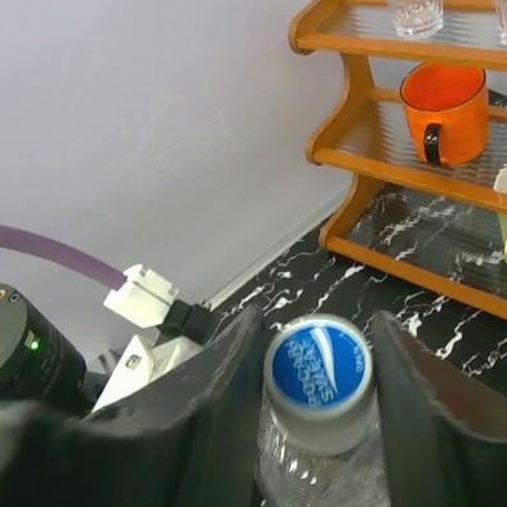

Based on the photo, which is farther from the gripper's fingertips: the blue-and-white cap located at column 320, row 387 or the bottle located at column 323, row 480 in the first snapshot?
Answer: The bottle.
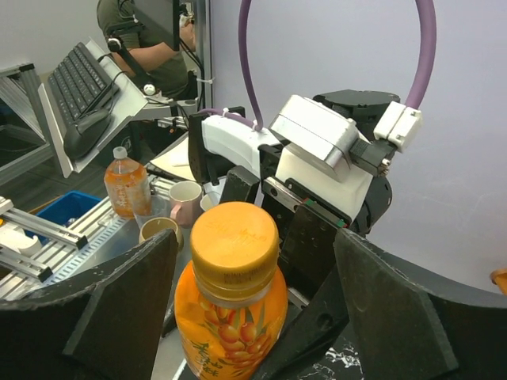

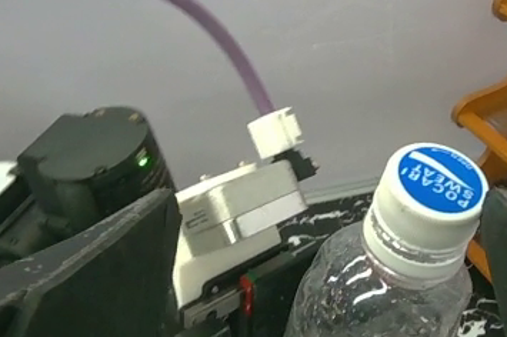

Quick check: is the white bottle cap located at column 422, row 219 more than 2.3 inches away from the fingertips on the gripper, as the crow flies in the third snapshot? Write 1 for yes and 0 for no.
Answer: 0
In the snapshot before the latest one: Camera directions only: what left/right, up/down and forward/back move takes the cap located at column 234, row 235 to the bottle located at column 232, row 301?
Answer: 0.1 inches to the left, 1.2 inches down and 0.3 inches forward.
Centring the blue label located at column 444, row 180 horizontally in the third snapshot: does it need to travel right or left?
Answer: Left.
